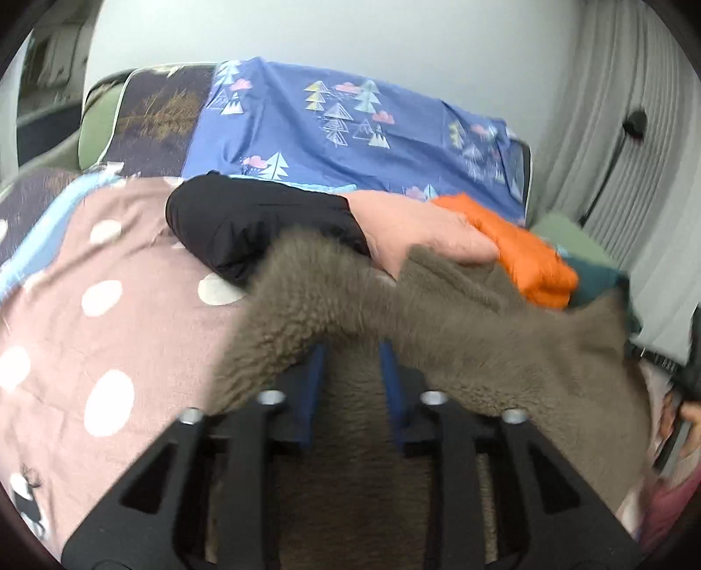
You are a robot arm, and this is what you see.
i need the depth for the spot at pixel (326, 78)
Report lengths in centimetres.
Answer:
approximately 79.0 centimetres
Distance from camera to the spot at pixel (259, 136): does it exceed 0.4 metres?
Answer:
yes
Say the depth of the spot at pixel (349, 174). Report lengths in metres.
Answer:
approximately 0.883 metres
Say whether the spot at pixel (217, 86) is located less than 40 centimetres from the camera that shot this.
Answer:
no
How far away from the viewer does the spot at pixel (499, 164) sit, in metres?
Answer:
approximately 1.036 metres
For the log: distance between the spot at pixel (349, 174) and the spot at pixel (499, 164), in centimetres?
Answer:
approximately 73.6 centimetres
